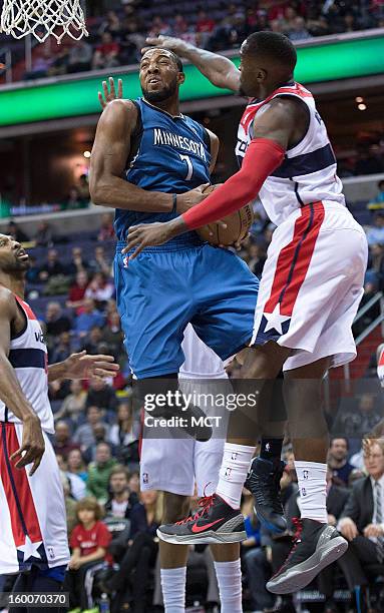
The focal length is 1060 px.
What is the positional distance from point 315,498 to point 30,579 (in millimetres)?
2060

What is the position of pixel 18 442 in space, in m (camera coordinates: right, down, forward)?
(-1.01, 0.79, 6.18)

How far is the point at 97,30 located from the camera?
23484 millimetres

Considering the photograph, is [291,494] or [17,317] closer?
[17,317]

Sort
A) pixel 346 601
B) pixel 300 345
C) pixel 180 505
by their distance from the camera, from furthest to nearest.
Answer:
pixel 346 601, pixel 180 505, pixel 300 345

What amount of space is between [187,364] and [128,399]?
27.5 ft

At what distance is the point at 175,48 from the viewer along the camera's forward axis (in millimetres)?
5992

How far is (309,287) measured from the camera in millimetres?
4781

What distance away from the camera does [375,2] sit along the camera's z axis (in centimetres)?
2017

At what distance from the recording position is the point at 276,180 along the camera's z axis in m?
4.95

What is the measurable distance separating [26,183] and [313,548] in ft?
77.2

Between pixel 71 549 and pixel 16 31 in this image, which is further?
pixel 71 549

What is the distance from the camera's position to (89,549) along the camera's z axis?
1011cm

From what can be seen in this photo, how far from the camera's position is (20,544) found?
5.98 m

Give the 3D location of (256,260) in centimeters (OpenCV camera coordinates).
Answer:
(91, -65, 1500)

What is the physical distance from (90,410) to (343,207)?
895cm

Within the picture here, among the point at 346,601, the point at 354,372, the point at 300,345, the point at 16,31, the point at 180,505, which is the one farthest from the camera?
the point at 354,372

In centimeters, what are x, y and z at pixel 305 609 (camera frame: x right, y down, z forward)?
(99, 264, 923)

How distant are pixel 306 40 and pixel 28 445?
16.4m

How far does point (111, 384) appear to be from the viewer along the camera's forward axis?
1471cm

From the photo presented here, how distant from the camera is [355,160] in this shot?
70.7 feet

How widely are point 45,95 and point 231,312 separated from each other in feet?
59.1

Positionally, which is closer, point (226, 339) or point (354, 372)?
point (226, 339)
